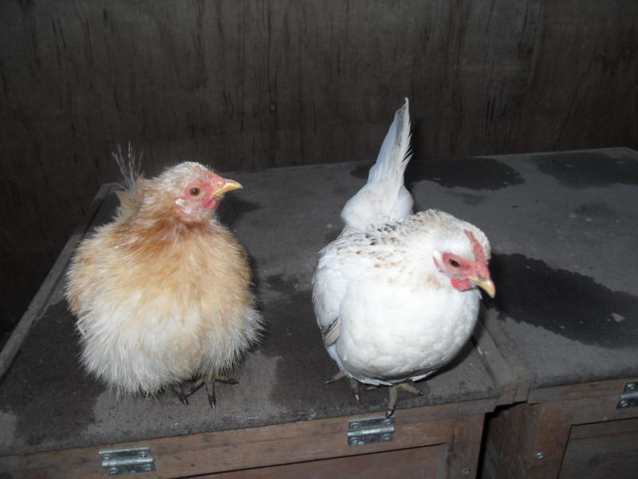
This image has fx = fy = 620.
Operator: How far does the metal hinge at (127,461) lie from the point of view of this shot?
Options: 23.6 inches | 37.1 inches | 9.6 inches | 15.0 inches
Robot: 23.6 inches
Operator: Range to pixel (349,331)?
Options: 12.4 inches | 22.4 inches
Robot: 22.4 inches
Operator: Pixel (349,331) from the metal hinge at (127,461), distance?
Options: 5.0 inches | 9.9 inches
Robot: 9.9 inches
